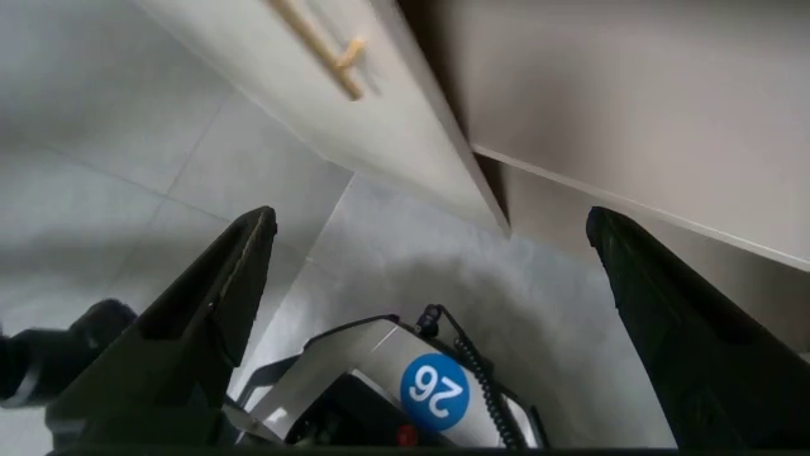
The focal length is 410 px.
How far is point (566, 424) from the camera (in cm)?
70.0
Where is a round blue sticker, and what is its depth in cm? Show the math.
Position in the image: (434, 388)
Edge pixels: (409, 365), (461, 417)
Apparent span = sqrt((461 - 409)^2 + (417 - 365)^2) = 74 px
Real span ≈ 9.4 cm
Distance from the camera = focal length * real span / apparent span = 410 * 9.4 / 74 = 52.1 cm
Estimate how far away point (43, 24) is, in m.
0.456
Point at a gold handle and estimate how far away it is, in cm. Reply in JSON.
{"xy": [336, 65], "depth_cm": 28.2}
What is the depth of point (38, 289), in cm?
57.0
